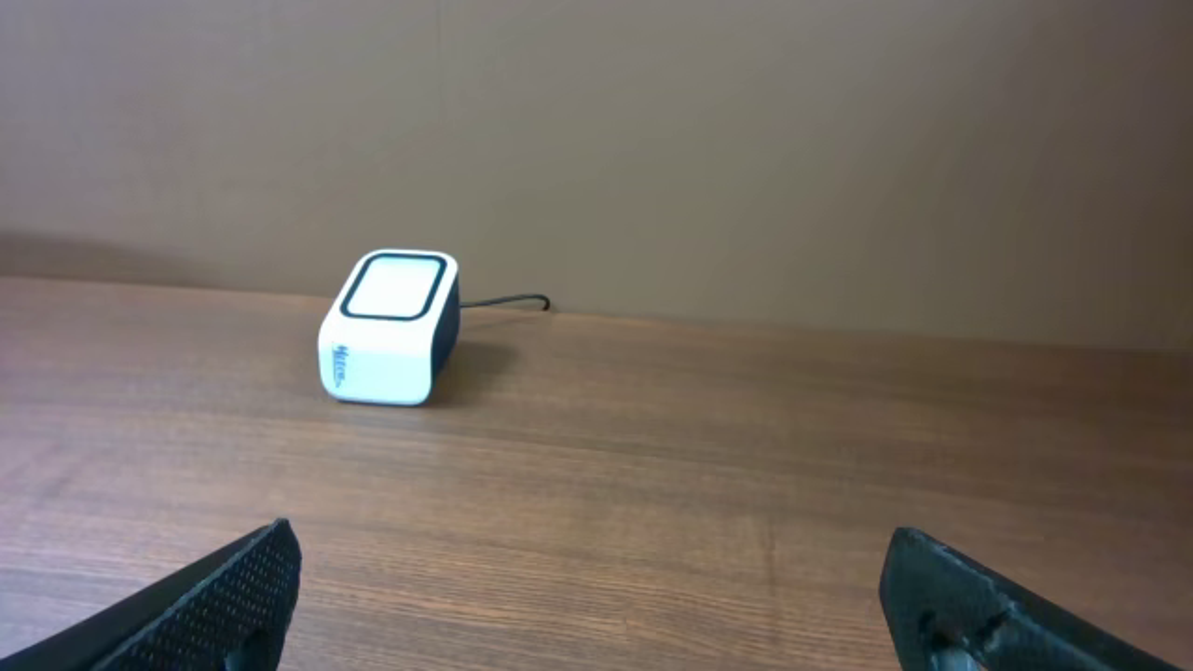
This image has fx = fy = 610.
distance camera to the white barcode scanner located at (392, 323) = 45.5 cm
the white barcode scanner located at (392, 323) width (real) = 10.1 cm
